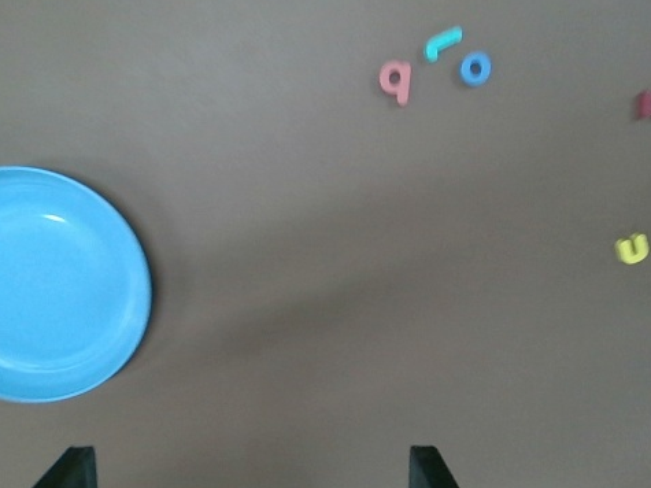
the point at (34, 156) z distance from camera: 41.4 cm
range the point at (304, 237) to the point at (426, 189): 11.3 cm
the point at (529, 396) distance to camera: 51.5 cm
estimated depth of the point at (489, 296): 49.1 cm
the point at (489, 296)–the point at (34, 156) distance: 40.8 cm
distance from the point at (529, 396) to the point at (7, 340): 47.6 cm
